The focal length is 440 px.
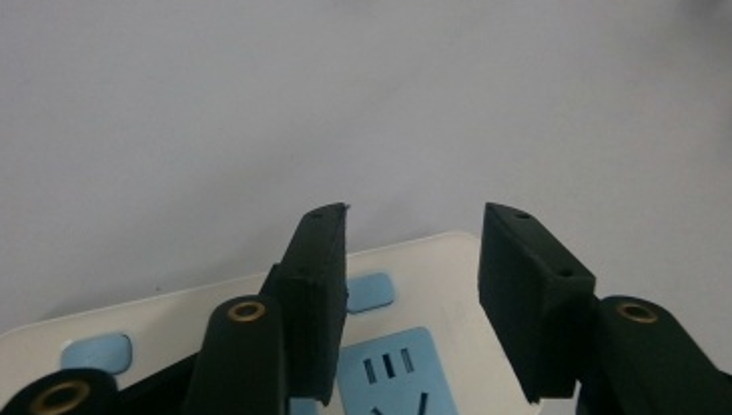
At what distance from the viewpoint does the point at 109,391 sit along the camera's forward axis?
0.189 feet

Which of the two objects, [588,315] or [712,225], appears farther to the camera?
[712,225]

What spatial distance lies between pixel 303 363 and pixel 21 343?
4.31 inches

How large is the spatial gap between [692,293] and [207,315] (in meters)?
0.218

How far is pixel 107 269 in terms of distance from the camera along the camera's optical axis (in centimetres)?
17.5

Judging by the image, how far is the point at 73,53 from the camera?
0.714 feet

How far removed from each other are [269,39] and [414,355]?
0.183 meters

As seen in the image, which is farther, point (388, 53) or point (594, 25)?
point (594, 25)

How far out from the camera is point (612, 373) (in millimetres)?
63

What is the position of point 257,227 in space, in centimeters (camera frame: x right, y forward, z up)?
(-4.7, 19.1, -0.9)

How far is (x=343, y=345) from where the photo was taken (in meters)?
0.146

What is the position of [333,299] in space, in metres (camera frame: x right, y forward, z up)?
(-0.006, 0.082, -0.017)

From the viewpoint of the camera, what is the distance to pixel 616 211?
0.219 m

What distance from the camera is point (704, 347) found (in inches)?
7.55

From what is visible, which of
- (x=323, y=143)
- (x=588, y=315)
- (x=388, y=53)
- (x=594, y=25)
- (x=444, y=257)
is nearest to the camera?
(x=588, y=315)

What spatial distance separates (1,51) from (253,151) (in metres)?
0.132

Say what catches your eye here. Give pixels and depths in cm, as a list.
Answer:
- power strip (422, 301): 15.6 cm

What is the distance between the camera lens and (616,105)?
25.3 centimetres
